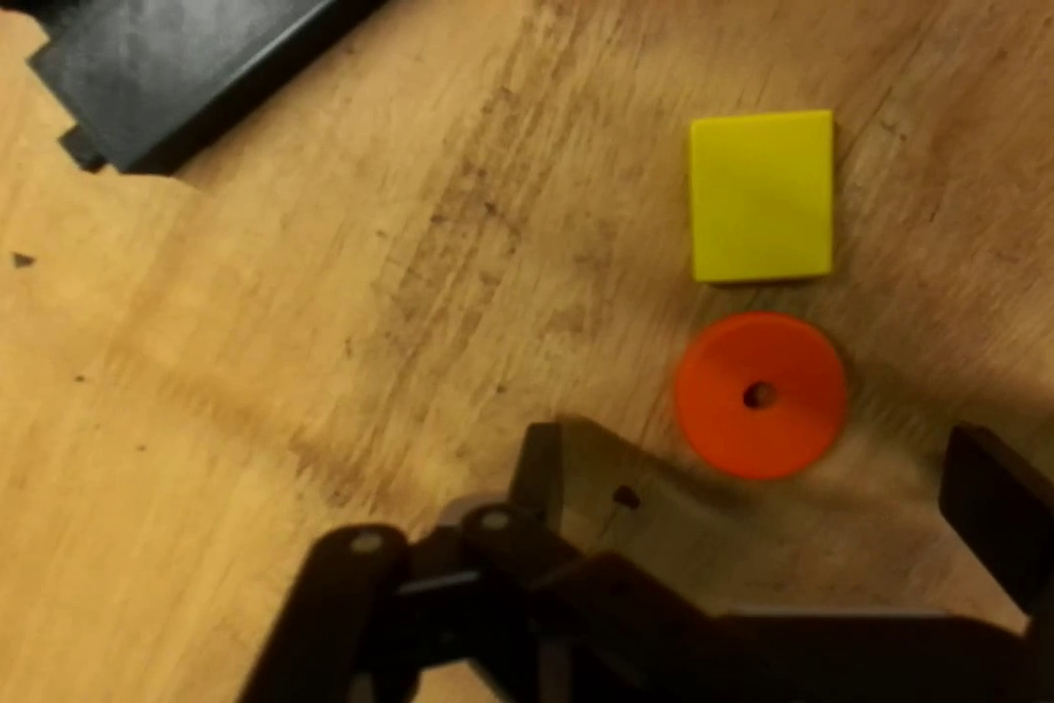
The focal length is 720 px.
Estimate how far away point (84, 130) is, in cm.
13.4
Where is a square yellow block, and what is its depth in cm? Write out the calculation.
Pixel: (759, 152)
Edge pixels: (760, 115), (765, 279)
Apparent size = sqrt((765 - 760)^2 + (279 - 115)^2) = 164 px
Actual size ≈ 3.1 cm
Distance = focal length * actual size / apparent size = 720 * 3.1 / 164 = 13.6 cm
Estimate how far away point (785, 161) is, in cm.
13.8
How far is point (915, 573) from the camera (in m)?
0.171
